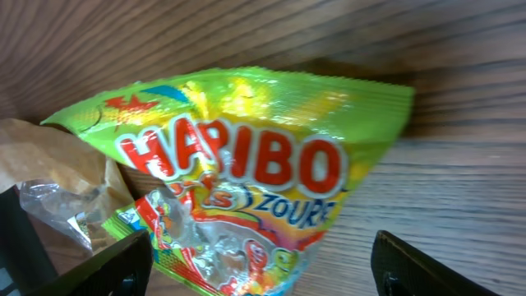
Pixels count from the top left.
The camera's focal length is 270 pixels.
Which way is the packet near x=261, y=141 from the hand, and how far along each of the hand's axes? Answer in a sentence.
Shift 0.000 m to the right, 0.028 m up and 0.027 m forward.

